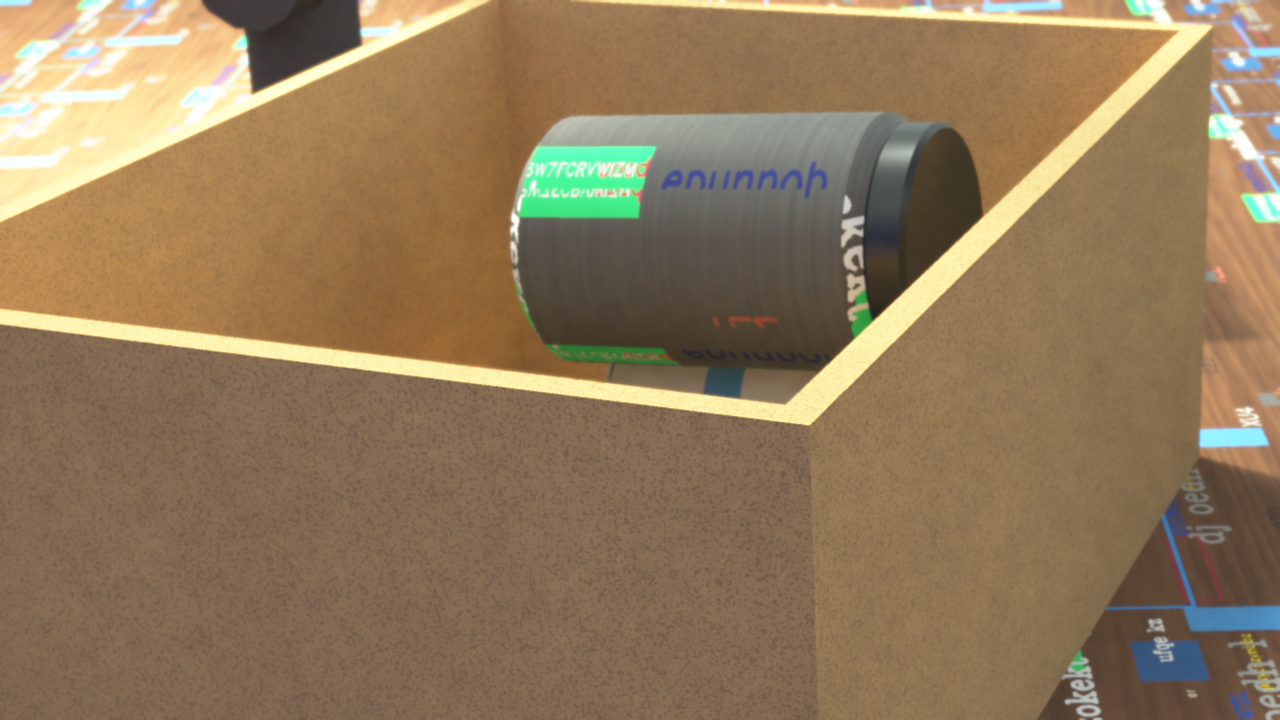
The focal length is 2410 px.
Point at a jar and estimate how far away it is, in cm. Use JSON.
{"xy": [732, 233], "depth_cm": 79.5}
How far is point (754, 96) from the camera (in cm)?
95.6
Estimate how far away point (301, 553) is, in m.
0.620
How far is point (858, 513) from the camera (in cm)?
57.9
